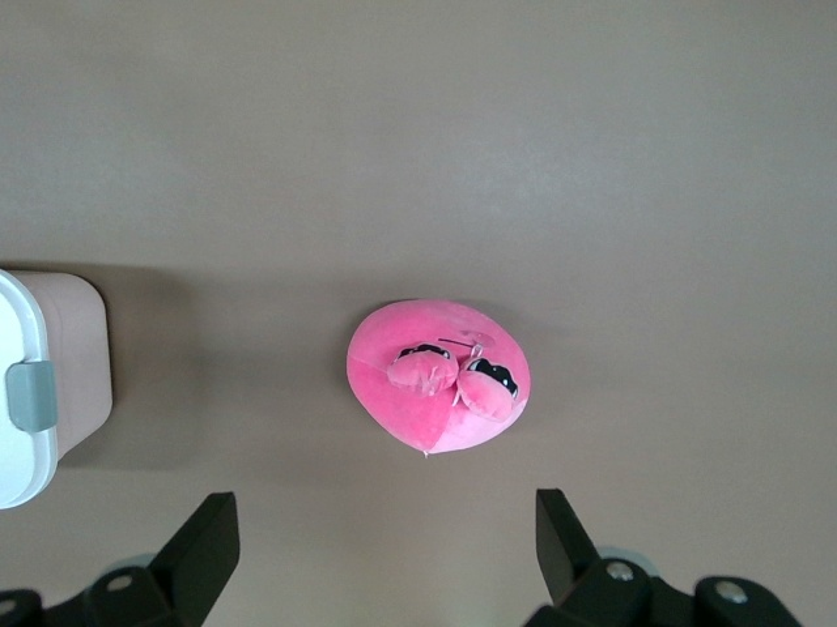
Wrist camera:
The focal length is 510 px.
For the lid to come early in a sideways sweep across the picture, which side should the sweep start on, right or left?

left

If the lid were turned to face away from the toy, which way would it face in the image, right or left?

left

